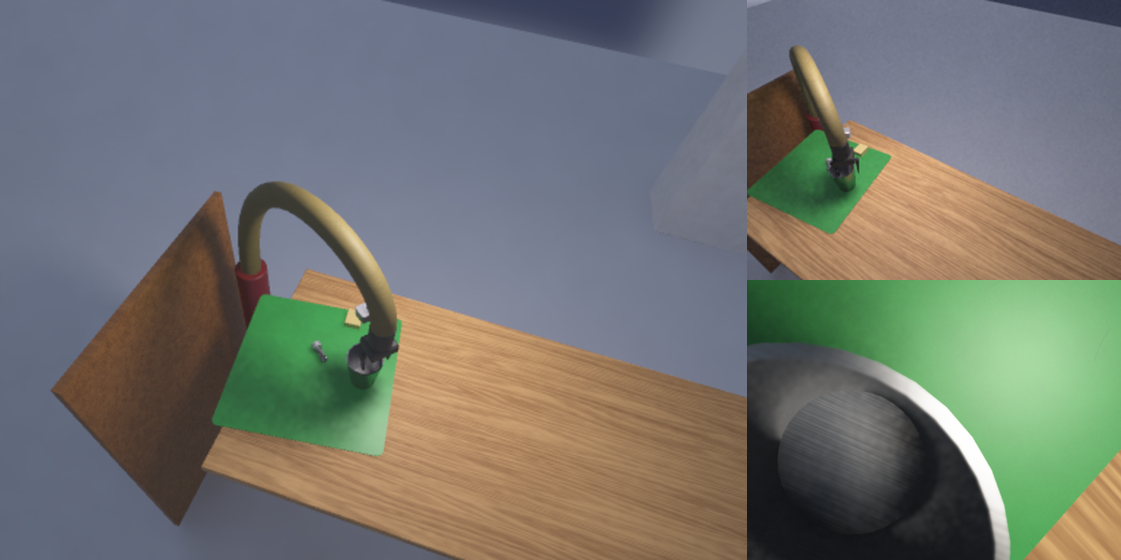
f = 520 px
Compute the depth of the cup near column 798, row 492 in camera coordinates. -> 198 mm
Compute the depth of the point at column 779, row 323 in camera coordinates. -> 193 mm
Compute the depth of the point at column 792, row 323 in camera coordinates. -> 193 mm
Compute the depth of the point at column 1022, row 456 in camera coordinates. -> 203 mm
